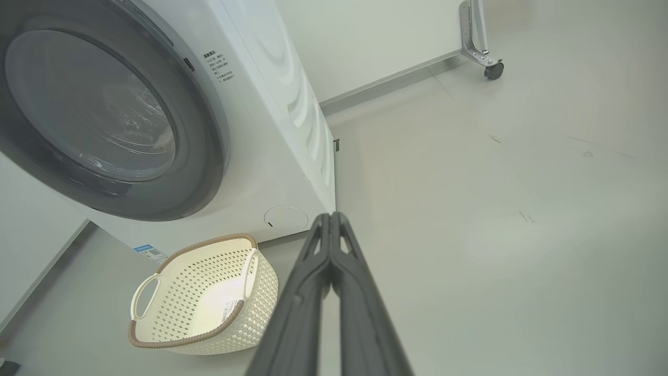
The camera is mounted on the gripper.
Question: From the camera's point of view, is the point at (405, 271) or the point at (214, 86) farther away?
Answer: In this photo, of the point at (214, 86) and the point at (405, 271), the more distant one is the point at (405, 271).

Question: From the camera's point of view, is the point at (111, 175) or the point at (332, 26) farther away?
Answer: In this photo, of the point at (332, 26) and the point at (111, 175), the more distant one is the point at (332, 26).

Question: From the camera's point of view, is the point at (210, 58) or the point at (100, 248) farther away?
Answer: In this photo, of the point at (100, 248) and the point at (210, 58), the more distant one is the point at (100, 248).

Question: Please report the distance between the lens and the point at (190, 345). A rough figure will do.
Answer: The distance between the lens and the point at (190, 345) is 44 cm.

